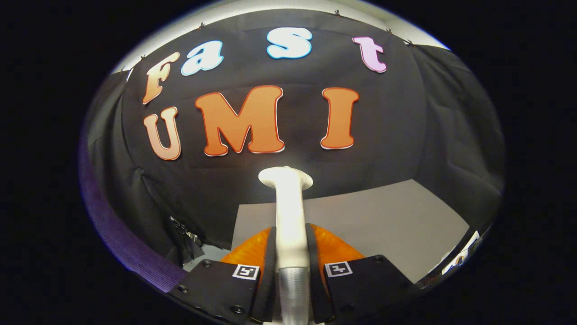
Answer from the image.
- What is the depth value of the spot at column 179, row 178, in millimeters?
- around 625 millimeters
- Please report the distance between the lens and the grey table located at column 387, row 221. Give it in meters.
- around 0.254 meters
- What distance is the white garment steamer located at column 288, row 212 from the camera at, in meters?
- around 0.137 meters
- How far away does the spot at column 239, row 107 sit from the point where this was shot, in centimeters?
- around 51.3 centimeters
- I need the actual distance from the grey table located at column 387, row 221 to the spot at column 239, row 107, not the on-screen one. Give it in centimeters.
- around 64.2 centimeters
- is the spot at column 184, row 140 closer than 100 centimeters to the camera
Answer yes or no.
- yes
